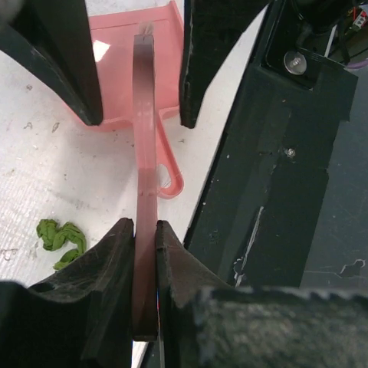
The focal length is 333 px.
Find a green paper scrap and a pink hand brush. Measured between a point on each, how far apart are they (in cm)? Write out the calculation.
Green paper scrap: pixel (61, 234), depth ≈ 29.0 cm
Pink hand brush: pixel (143, 138), depth ≈ 14.8 cm
Difference in the image plane ≈ 10.0 cm
Depth difference = 29.0 − 14.8 = 14.2 cm
Distance = √(difference in the image plane² + depth difference²) = √(10.0² + 14.2²) = 17.4 cm
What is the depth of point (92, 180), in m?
0.317
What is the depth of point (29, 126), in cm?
30.9
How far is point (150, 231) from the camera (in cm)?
12.8
